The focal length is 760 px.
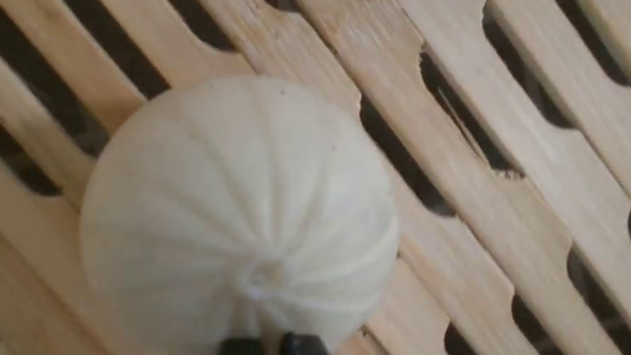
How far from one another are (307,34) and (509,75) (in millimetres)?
38

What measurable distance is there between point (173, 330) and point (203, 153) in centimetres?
2.6

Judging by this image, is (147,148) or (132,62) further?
(132,62)

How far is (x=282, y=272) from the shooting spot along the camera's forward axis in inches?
4.28

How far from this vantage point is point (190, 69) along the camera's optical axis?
0.135 meters

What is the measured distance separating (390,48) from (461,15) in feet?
0.045

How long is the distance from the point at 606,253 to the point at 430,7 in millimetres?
59

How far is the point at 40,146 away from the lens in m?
0.133

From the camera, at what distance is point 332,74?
14.0 centimetres

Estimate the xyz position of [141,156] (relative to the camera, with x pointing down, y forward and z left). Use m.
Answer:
(-0.003, 0.111, 0.025)

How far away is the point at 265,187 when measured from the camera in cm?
10.8

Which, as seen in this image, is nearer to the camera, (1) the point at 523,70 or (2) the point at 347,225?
(2) the point at 347,225

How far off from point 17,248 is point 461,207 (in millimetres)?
83

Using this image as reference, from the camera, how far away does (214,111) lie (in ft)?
0.369

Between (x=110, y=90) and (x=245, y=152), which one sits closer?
(x=245, y=152)

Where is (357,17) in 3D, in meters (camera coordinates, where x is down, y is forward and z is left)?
(-0.029, 0.139, -0.007)

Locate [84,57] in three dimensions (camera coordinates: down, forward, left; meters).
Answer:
(-0.021, 0.131, 0.040)

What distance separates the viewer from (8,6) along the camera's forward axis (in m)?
0.128

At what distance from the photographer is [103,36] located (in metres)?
0.134

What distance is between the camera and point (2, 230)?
0.438 ft
